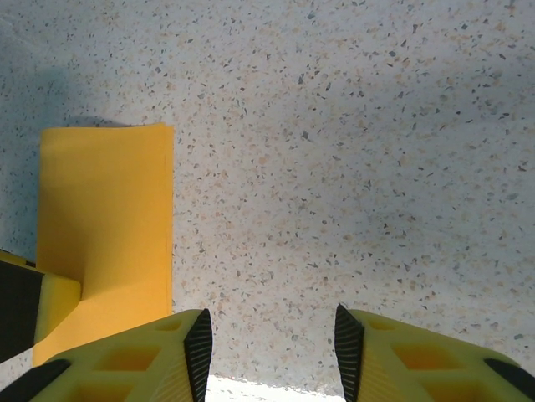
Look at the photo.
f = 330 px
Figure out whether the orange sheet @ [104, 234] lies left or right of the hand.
left
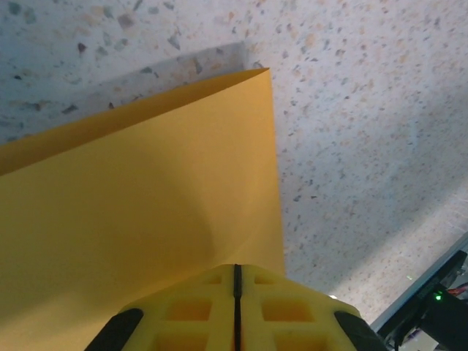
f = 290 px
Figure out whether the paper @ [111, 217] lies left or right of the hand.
left
